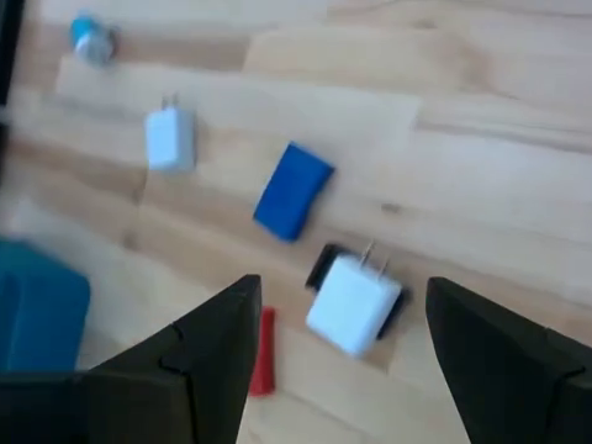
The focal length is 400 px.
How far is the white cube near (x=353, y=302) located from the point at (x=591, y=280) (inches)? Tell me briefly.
Just about 4.9 in.
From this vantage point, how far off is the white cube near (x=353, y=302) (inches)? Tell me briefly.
8.9 in.
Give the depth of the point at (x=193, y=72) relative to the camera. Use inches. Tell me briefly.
Around 14.0 in.
